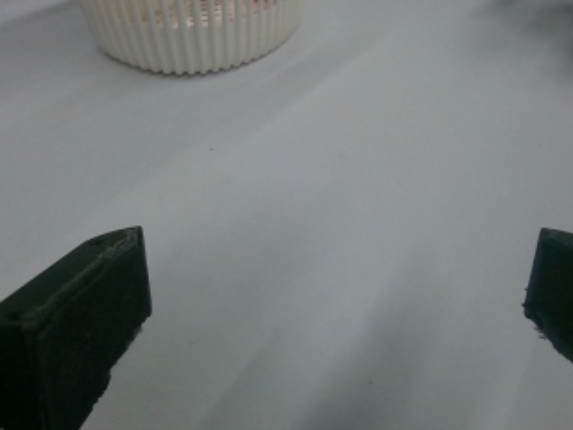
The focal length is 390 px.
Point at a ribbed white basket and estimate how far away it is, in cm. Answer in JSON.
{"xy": [172, 36], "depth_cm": 21.0}
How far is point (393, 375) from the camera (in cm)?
13.8
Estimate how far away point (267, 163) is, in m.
0.198
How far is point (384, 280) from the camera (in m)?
0.161
